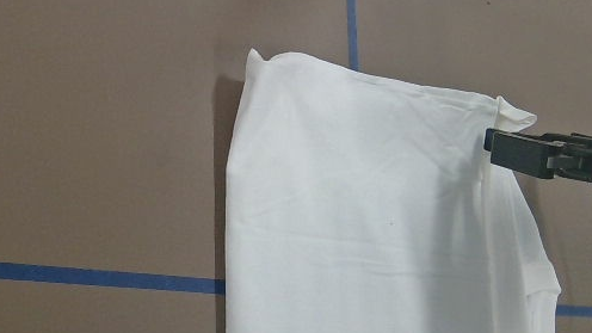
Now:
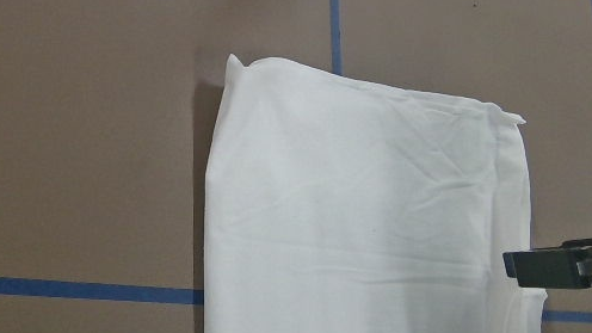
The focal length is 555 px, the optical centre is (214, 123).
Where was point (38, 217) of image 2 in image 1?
[65, 207]
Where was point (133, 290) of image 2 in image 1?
[156, 279]
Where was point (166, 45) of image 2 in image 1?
[187, 40]
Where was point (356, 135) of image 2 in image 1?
[372, 130]
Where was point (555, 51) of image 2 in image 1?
[568, 49]
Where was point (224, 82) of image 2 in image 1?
[245, 77]
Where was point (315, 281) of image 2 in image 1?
[333, 272]
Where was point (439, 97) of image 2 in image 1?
[454, 93]
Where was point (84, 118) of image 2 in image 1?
[108, 111]
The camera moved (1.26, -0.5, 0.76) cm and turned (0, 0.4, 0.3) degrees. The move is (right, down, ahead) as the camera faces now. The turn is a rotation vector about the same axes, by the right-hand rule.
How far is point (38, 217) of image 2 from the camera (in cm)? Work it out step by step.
Same point in image 1: (65, 207)
Lens distortion: small
Corrected for the turn = (65, 207) rotated by (0, -0.4, -0.3) degrees = (61, 208)
Parallax in x = 61 − 38 = 23 px
Pixels from centre = 61 − 214 = -153 px
Depth = (focal length × move right − pixels from centre × move ahead) / parallax = (555 × 1.26 − (-153) × 0.76) / 23 = (699.3 − (-116.28)) / 23 = 815.58 / 23 = 35.5 cm
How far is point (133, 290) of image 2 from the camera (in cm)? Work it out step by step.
Same point in image 1: (156, 279)
Lens distortion: small
Corrected for the turn = (156, 279) rotated by (0, -0.4, -0.3) degrees = (153, 279)
Parallax in x = 153 − 133 = 20 px
Pixels from centre = 153 − 214 = -61 px
Depth = (focal length × move right − pixels from centre × move ahead) / parallax = (555 × 1.26 − (-61) × 0.76) / 20 = (699.3 − (-46.36)) / 20 = 745.66 / 20 = 37.3 cm
